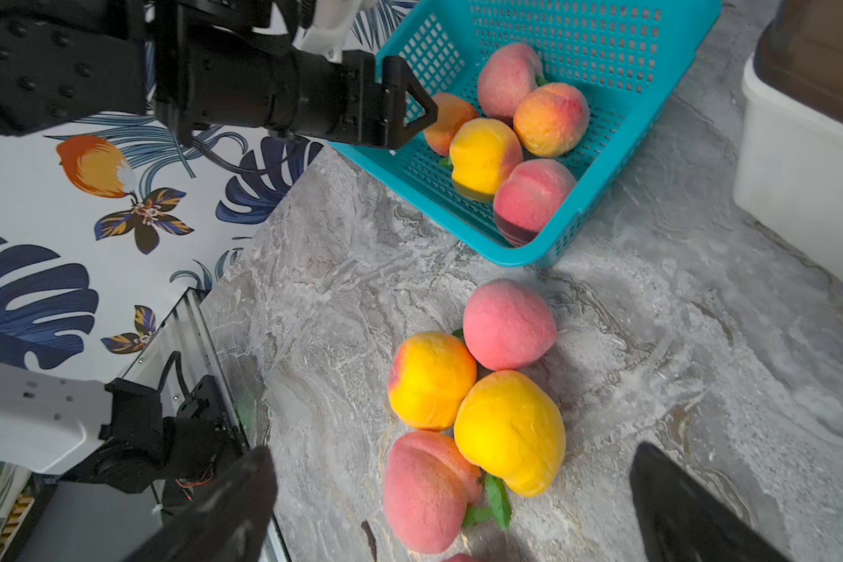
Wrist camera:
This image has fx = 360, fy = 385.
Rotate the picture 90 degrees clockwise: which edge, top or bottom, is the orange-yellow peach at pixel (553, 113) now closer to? bottom
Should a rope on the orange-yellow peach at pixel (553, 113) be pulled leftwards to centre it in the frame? yes
